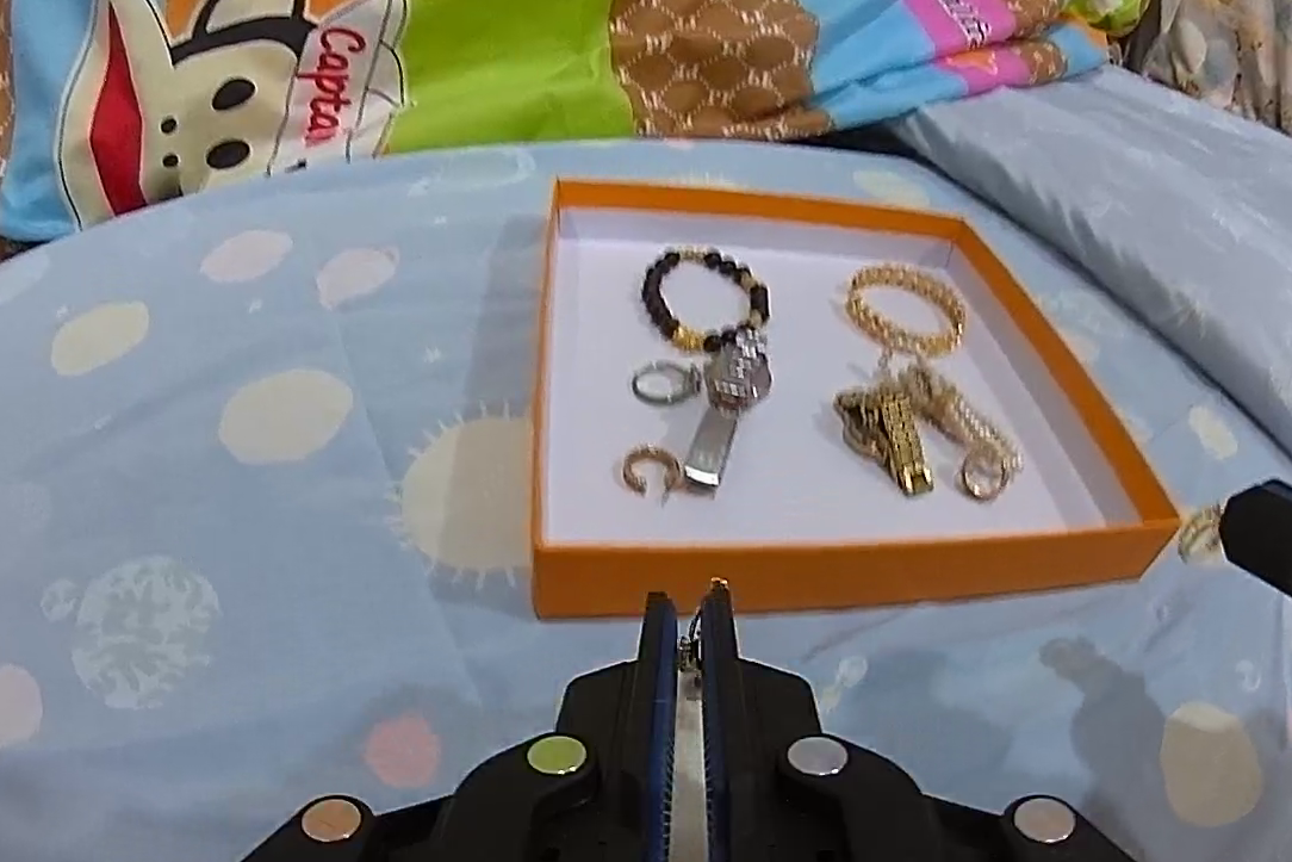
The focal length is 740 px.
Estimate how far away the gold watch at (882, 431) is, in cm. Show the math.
Real size ≈ 3.8 cm
Edge pixels: (868, 387), (902, 492)
Size in pixels = sqrt((902 - 868)^2 + (492 - 387)^2) = 110 px
Depth = focal length * real size / size in pixels = 740 * 3.8 / 110 = 25.6 cm
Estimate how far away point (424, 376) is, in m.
0.247
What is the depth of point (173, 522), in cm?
18.4
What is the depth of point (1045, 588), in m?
0.210
